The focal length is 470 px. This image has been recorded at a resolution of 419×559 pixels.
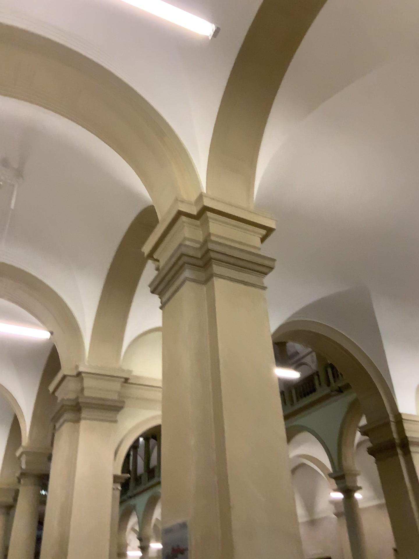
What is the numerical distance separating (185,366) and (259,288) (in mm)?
1034

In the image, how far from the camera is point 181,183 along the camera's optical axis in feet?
15.7

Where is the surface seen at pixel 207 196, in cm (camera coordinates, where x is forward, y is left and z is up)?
(464, 3, 81)

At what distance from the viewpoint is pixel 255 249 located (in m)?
4.40

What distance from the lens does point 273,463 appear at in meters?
3.27

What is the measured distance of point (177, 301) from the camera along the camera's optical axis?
4.04 metres

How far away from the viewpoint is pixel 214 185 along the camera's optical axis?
4.69m

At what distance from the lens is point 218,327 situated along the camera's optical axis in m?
3.74

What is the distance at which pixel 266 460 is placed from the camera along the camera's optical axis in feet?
10.7

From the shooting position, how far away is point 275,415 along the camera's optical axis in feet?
11.4

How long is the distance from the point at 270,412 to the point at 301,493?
59 cm

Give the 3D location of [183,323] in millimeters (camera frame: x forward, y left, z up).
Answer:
(3840, 222, -371)

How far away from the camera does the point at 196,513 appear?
3.05 meters

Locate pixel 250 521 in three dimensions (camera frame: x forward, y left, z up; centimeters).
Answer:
(303, -26, -158)
